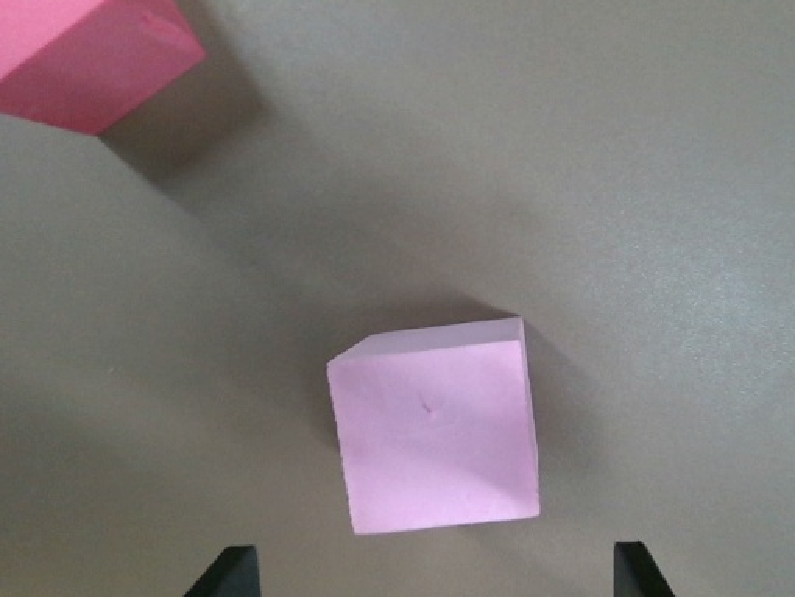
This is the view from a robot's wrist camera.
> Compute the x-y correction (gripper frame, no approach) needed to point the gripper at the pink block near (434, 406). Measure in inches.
left 0.1 inches / up 1.3 inches
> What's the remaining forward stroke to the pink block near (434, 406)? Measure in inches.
1.3 inches
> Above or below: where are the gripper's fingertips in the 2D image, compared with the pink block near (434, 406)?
below
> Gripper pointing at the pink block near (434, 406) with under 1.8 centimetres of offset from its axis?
nope
